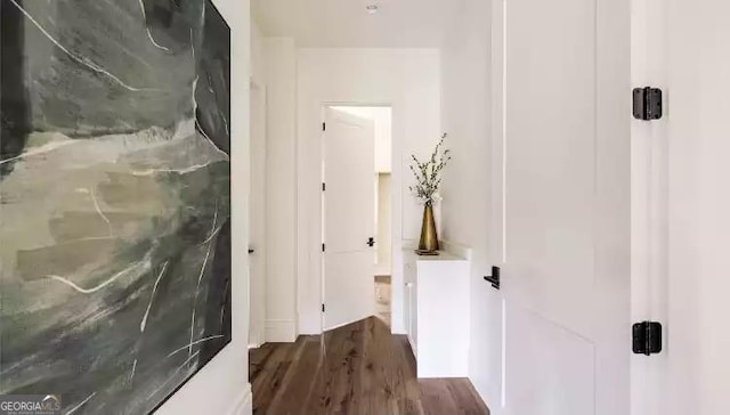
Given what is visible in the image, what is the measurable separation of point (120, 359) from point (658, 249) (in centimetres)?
141

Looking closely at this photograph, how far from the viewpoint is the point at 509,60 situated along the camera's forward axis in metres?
1.92

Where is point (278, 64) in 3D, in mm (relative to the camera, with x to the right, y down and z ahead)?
(-883, -1467, 4566)

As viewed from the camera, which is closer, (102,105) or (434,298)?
(102,105)

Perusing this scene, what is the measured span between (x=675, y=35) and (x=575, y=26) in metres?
0.33

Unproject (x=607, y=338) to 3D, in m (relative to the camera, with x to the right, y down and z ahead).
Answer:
(0.69, 0.37, 1.26)

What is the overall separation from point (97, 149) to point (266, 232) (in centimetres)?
358

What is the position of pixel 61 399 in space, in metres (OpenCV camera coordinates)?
(-0.60, 0.38, 0.88)

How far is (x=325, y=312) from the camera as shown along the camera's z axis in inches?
193

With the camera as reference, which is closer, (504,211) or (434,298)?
(504,211)

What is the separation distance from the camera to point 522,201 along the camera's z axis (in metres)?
1.79

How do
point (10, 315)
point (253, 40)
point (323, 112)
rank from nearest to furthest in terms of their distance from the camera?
point (10, 315)
point (253, 40)
point (323, 112)

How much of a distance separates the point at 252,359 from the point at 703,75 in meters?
3.79

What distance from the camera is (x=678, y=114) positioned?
1154mm

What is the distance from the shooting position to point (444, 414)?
9.49ft

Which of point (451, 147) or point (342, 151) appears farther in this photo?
point (342, 151)

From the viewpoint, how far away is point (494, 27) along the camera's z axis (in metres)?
2.09

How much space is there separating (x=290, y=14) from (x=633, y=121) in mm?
3427

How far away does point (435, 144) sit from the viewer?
15.8ft

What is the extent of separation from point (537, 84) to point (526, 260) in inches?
26.6

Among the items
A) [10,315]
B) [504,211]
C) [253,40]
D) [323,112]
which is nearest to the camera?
[10,315]

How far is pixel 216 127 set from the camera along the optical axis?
183 cm

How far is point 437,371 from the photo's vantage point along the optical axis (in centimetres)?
355
